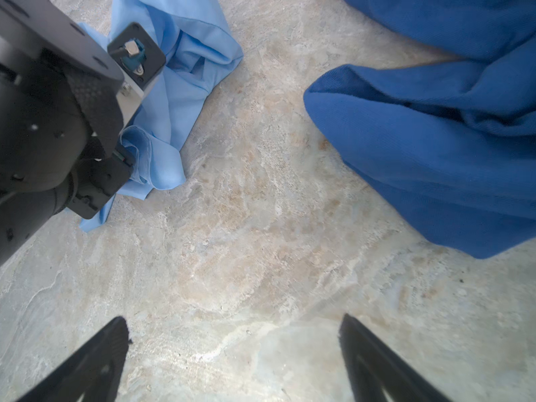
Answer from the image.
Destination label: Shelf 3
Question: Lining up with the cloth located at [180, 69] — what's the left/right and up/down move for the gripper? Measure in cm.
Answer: left: 6.3 centimeters, up: 9.7 centimeters

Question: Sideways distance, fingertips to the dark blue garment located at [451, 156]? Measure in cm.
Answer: right: 14.2 centimeters

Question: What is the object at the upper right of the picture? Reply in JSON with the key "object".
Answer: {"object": "dark blue cloth"}

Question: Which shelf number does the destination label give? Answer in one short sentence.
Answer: The label gives shelf 3.

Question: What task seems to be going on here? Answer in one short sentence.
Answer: A robot seems to be handling pieces of blue fabric on a flat surface.

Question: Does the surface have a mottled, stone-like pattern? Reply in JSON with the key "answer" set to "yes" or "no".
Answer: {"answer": "yes"}

